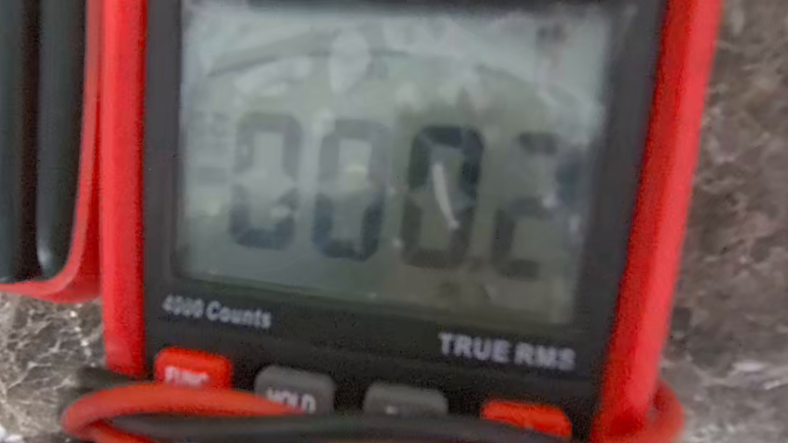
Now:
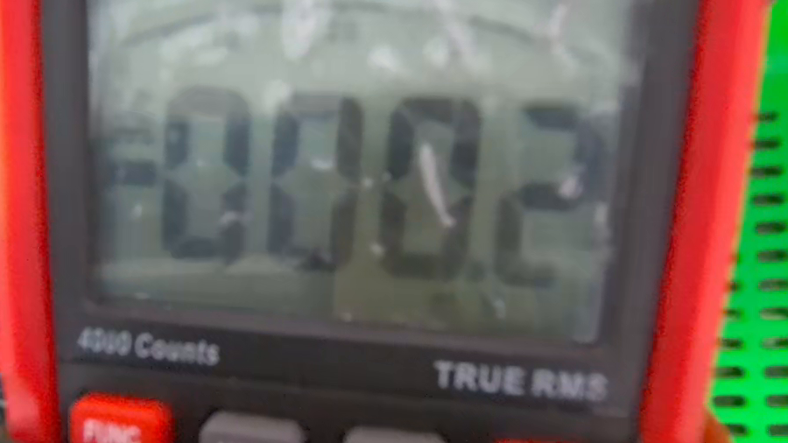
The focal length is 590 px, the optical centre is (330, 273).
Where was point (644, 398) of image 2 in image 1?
moved
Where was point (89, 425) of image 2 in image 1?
moved
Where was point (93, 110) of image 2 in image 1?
moved
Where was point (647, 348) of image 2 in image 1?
moved
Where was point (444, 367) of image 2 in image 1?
moved
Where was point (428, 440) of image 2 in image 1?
moved
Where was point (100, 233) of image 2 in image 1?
moved
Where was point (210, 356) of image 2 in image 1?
moved
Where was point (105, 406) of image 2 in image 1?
moved
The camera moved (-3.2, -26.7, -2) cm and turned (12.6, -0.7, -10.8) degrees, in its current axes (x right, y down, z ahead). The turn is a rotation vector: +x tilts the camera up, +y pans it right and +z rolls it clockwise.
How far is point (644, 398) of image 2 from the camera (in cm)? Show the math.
Same point in image 1: it moved, so can't triangulate
Estimated depth ≈ 5.9 cm
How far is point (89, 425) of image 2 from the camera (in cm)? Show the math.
Same point in image 1: it moved, so can't triangulate
Estimated depth ≈ 6.6 cm
